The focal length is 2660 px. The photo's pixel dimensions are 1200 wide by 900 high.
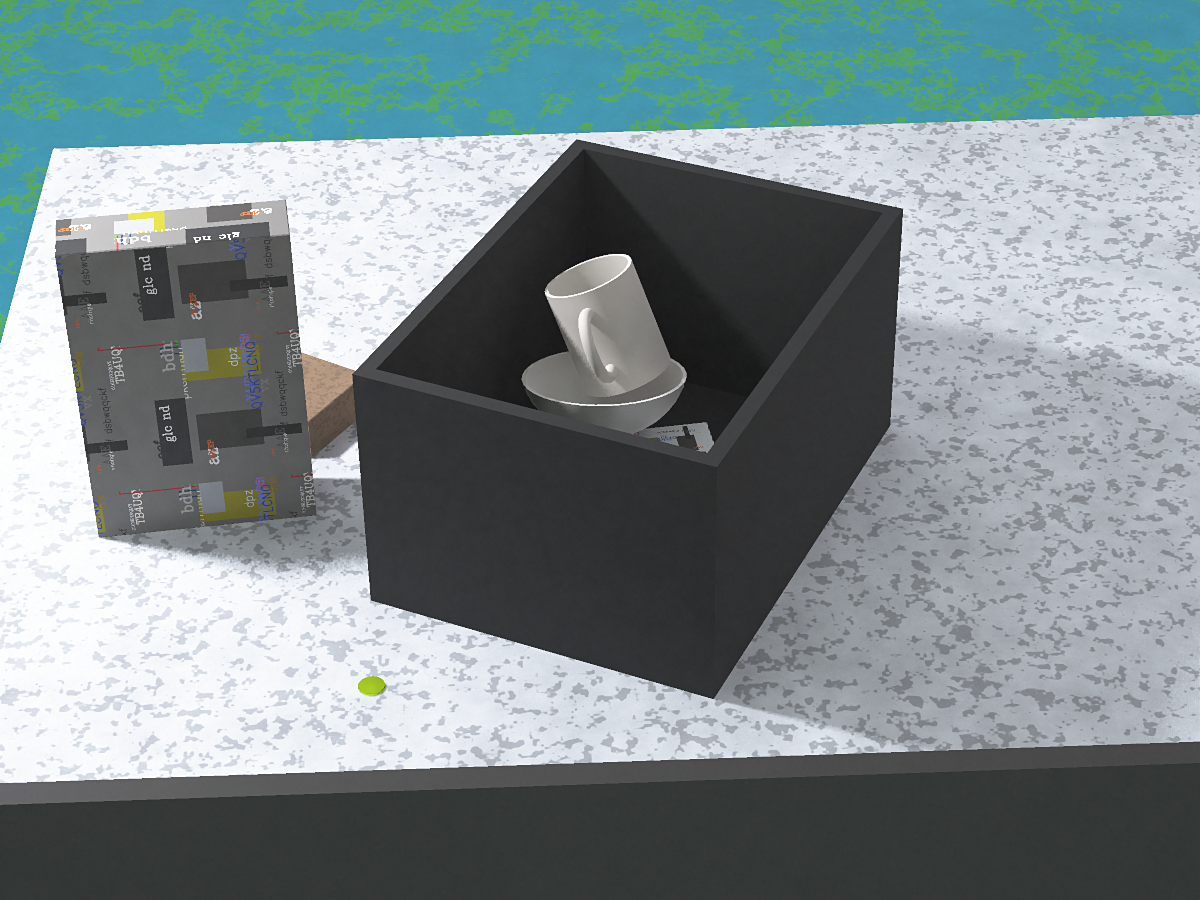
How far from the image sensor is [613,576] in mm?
2015

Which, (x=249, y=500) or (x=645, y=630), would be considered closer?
(x=645, y=630)

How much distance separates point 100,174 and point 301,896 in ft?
3.92

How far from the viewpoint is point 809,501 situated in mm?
2155

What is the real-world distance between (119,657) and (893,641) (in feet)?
2.00

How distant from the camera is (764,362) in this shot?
233.9cm

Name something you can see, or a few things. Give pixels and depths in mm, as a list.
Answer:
- box (187, 366): 2134 mm

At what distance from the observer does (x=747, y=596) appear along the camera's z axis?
2.06m

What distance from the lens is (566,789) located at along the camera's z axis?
5.479 feet

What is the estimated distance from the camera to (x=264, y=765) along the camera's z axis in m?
1.99

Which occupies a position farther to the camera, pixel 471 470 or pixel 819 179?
pixel 819 179

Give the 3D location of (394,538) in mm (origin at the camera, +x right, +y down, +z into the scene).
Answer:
(-162, 70, 2094)

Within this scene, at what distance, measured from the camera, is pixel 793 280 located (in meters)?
2.28

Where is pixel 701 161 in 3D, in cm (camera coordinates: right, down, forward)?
(10.4, -29.6, 272.3)

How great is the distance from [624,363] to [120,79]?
2.29 meters

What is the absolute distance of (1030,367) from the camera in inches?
94.73

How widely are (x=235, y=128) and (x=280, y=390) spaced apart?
6.677 feet

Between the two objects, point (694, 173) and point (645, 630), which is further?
point (694, 173)
